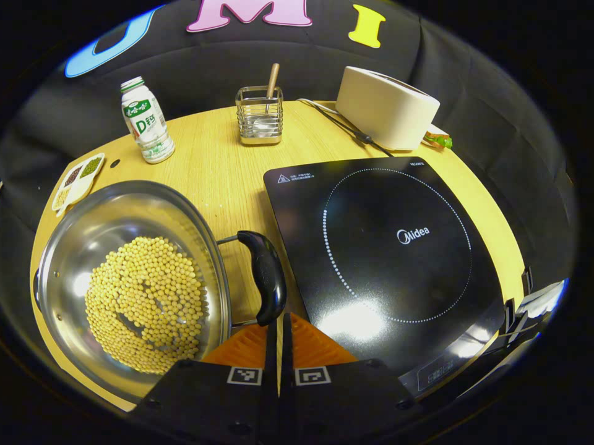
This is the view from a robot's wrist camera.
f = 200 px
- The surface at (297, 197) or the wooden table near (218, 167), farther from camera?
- The wooden table near (218, 167).
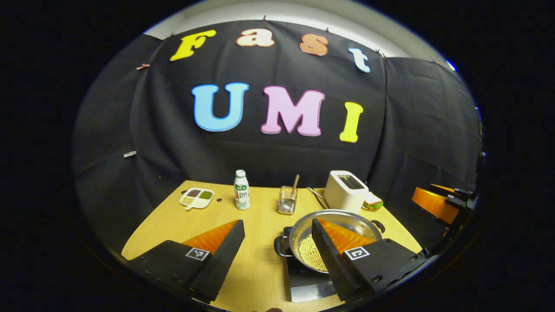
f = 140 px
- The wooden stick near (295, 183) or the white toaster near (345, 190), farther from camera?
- The wooden stick.
